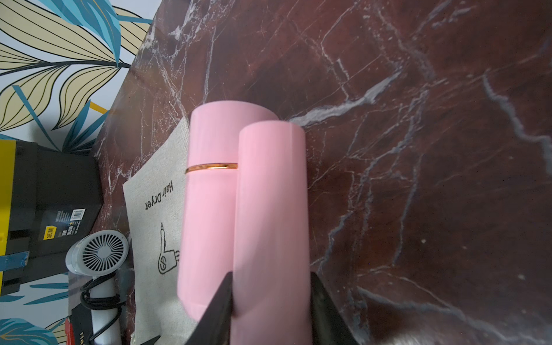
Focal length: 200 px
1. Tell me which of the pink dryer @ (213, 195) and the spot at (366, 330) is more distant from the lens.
The spot at (366, 330)
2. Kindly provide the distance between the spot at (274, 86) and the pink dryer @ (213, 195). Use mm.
115 mm
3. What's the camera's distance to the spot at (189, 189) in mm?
109 mm
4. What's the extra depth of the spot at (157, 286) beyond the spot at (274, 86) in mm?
97 mm
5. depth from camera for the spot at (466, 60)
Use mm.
104 mm
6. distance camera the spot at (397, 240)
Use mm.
117 mm
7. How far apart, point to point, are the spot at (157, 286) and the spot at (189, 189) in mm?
244 mm
